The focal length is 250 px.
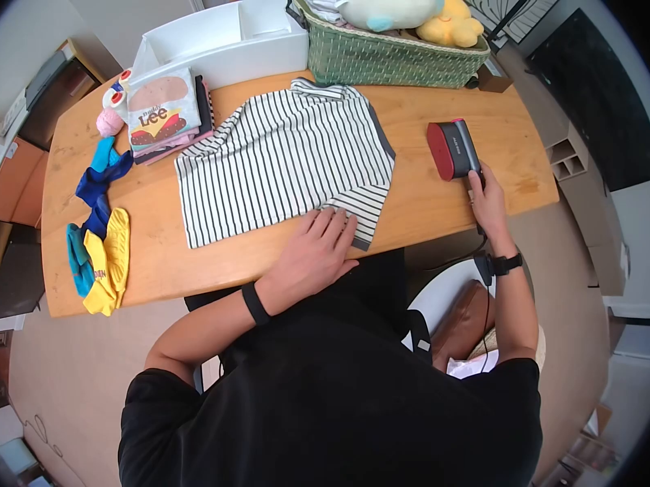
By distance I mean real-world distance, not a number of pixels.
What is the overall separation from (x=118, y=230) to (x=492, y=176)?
74.7 centimetres

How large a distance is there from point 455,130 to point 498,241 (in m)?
0.226

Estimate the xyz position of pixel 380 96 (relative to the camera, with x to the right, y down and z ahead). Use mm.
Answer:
(126, -322, 472)

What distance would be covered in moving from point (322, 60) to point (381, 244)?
1.199 ft

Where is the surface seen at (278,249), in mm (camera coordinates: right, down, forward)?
(-77, 10, 414)

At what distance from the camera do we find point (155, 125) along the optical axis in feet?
1.079

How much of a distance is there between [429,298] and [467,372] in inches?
12.51

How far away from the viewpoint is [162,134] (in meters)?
0.339

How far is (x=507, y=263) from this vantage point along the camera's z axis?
1.197 ft

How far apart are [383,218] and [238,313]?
29.7cm

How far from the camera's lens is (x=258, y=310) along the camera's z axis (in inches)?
14.14

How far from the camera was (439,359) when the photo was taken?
737 mm

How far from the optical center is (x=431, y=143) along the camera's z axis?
45.5 cm

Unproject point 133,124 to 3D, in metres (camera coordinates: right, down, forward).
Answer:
(-0.341, -0.219, 0.314)

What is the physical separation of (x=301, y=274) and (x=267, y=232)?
106mm

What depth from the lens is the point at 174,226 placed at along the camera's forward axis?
39.8cm

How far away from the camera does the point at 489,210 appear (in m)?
0.385

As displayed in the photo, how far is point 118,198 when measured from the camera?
38.7 centimetres
